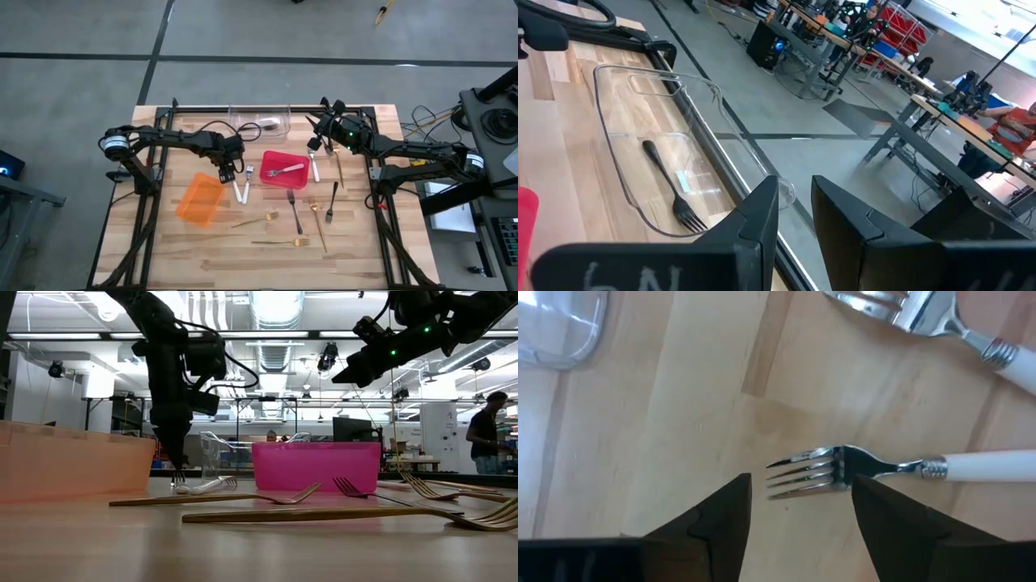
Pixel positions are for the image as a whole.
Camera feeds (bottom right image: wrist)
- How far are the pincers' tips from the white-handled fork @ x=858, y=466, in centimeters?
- 3.6 centimeters
